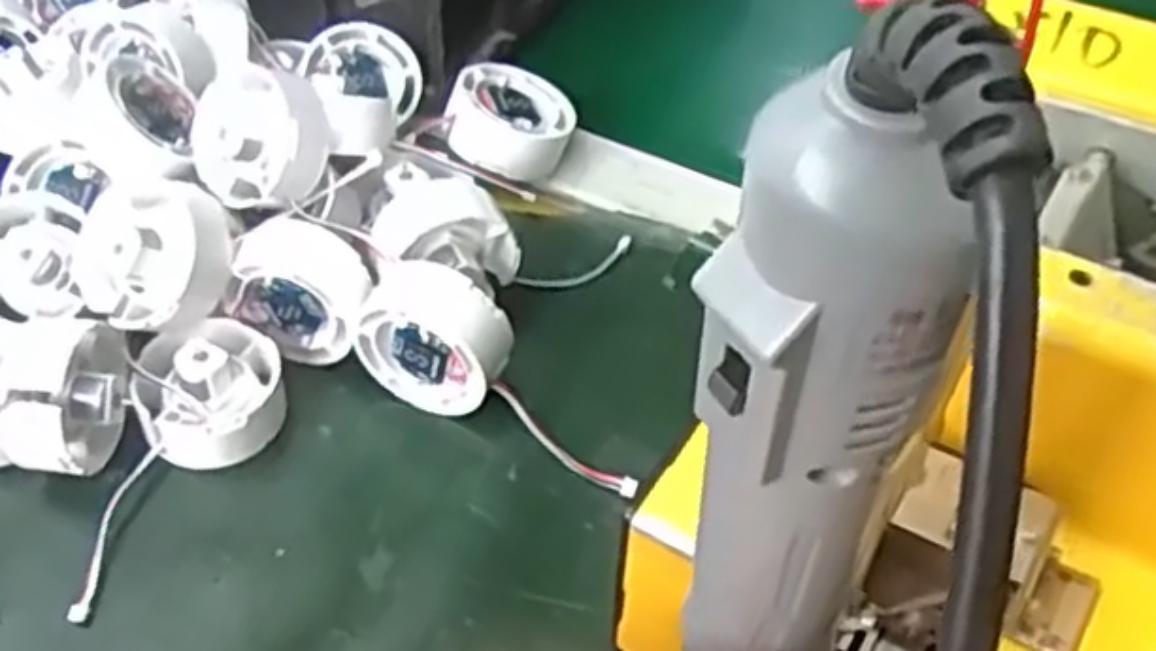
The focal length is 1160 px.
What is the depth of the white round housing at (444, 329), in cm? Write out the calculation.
Endpoints: (363, 305), (501, 376)
Real size ≈ 5.7 cm
Size in the image = √((501 - 363)² + (376 - 305)²) = 155 px
Depth = focal length × real size / size in the image = 1160 × 5.7 / 155 = 42.7 cm
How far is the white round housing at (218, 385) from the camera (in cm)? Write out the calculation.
Endpoints: (131, 394), (287, 394)
Real size ≈ 5.8 cm
Size in the image = 287 - 131 = 156 px
Depth = focal length × real size / size in the image = 1160 × 5.8 / 156 = 43.1 cm
